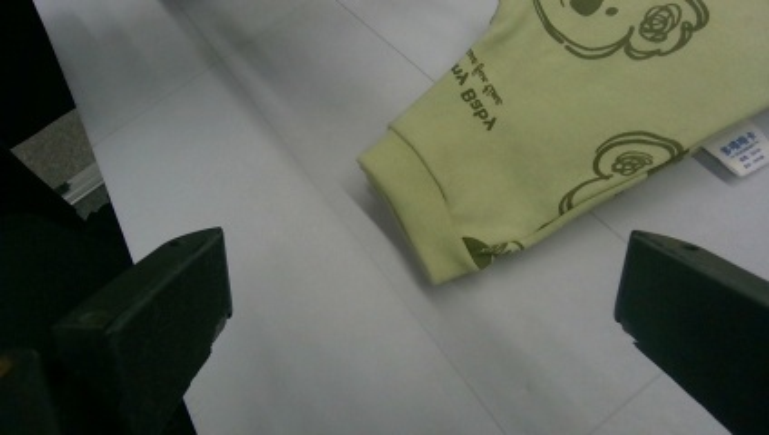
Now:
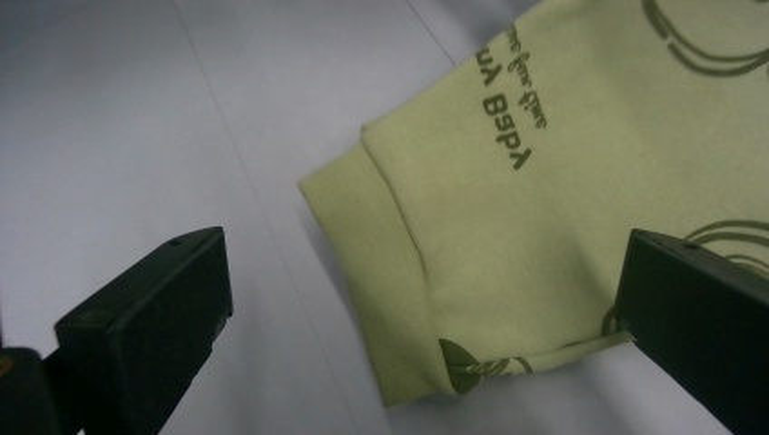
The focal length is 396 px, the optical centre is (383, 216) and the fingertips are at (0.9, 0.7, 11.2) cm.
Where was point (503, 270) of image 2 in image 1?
[492, 191]
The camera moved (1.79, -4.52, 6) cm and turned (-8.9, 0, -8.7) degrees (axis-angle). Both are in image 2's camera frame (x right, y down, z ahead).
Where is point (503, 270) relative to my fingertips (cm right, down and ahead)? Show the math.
In image 1: (492, 191)
Lens distortion: small
Corrected for the turn = (492, 191) rotated by (8.9, 0, 8.7) degrees = (501, 146)
Parallax in y = 146 - 270 = -124 px
Pixels from centre = 146 - 216 = -70 px
Depth = (focal length × move down - pixels from centre × move ahead) / parallax = (396 × (-4.52) - (-70) × 6) / (-124) = (-1789.92 - (-420)) / (-124) = -1369.92 / (-124) = 11.0 cm
Right of the camera = (x - centre x) × depth / focal length = (503 - 383) × 11.0 / 396 = 3.3 cm
Down from the camera = (y - centre y) × depth / focal length = (270 - 216) × 11.0 / 396 = 1.5 cm
Offset = (right, down, depth) - fingertips = (3.3, 1.5, 11.0) - (0.9, 0.7, 11.2) = (2.4, 0.8, -0.2) cm
If I closed now, would that point be between the fingertips? maybe
